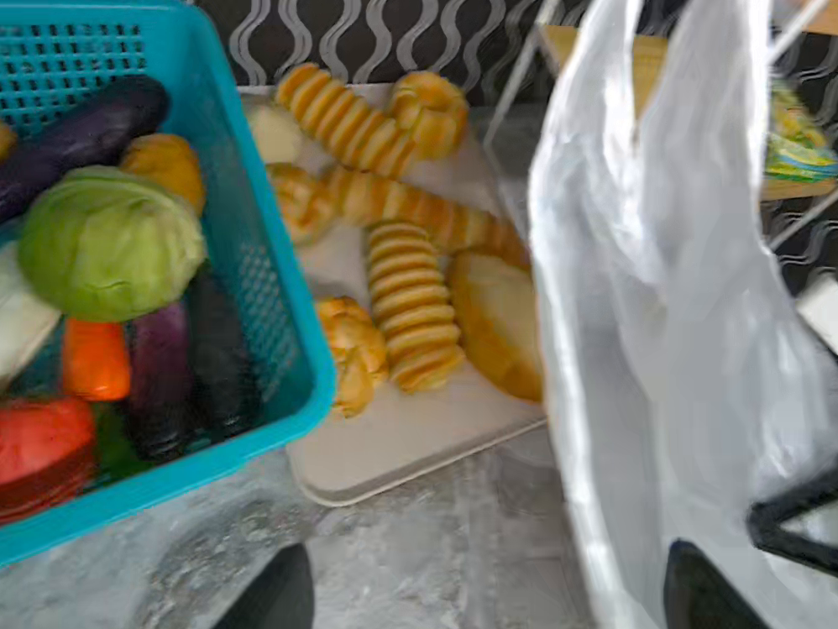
To bring the green cabbage to the middle of the view, should the image content be dragged left or right?
right
A gripper heading camera-left to come level with the carrot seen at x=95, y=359 halts here. Which error is this, overshot or stopped short?
stopped short
